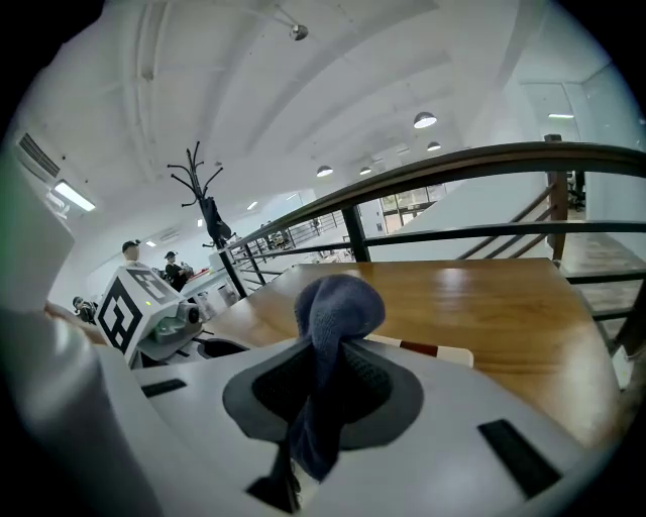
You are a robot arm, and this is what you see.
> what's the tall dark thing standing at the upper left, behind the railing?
a coat rack
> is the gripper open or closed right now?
closed on something soft
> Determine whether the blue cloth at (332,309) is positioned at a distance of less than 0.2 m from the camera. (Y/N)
Y
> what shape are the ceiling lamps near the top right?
they're rounded like domes.
